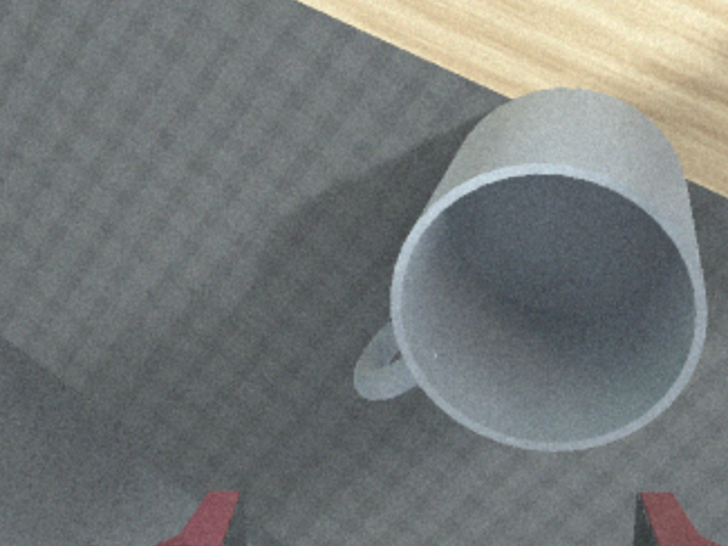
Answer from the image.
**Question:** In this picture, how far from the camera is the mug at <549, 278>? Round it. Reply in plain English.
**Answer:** It's roughly 0.38 m from the lens.

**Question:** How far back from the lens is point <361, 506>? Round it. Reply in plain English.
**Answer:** About 0.45 m.

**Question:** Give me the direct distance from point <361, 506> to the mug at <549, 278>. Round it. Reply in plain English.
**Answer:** 0.14 m or so.

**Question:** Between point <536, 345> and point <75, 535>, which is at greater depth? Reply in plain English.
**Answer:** point <75, 535>

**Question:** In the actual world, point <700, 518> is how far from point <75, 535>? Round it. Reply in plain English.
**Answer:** My estimate is 0.35 m.

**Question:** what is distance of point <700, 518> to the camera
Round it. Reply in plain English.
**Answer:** Approximately 0.41 m.

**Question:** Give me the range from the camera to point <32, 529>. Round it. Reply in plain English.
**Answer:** Around 0.56 m.

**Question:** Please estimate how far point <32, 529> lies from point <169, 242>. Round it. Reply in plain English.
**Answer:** Around 0.23 m, point to point.

